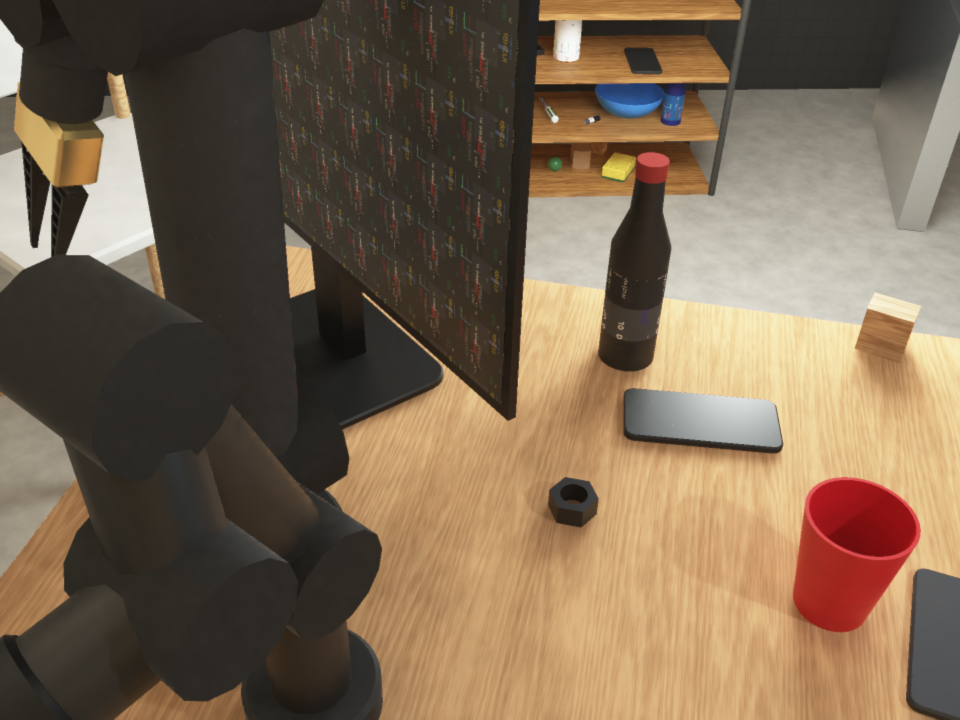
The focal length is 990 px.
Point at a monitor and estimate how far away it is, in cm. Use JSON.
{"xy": [408, 194], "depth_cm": 77.5}
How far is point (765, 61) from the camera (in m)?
3.165
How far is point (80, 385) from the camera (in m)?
0.399
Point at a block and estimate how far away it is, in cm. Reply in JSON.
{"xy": [887, 327], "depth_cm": 105.2}
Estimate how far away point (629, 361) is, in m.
1.038
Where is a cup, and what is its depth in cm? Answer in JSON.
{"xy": [859, 527], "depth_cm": 79.9}
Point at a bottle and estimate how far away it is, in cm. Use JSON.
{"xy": [637, 272], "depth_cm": 96.9}
